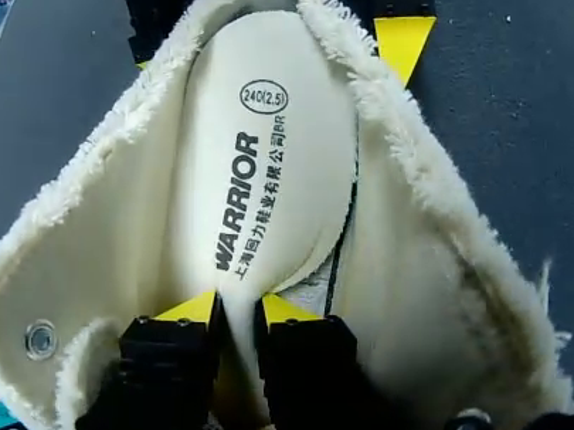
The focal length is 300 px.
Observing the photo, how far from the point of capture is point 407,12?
68 millimetres

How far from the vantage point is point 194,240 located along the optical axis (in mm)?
99

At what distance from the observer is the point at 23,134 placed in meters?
0.178

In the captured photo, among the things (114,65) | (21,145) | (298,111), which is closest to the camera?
(298,111)

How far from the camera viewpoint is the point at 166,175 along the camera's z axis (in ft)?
0.297

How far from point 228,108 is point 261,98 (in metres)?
0.011

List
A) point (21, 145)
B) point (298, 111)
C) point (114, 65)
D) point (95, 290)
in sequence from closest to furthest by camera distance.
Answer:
point (95, 290) < point (298, 111) < point (114, 65) < point (21, 145)

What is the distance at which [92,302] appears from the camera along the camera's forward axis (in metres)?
0.066

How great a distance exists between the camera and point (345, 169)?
89mm

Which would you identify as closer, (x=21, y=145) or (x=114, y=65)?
(x=114, y=65)

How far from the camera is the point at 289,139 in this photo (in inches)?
3.49

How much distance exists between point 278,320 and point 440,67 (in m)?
0.113

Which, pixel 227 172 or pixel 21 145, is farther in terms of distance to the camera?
pixel 21 145

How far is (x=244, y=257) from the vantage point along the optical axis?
0.099m

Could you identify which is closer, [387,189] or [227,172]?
[387,189]

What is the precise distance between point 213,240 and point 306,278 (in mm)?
35

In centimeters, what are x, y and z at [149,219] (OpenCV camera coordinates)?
(-4.2, 0.2, 8.6)

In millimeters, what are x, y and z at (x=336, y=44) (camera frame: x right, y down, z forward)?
(15, -47, 73)

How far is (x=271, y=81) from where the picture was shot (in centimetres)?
8.6

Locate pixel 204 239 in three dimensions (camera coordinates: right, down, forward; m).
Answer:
(-0.028, 0.008, 0.099)

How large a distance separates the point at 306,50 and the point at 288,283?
0.250ft

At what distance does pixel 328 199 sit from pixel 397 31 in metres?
0.056
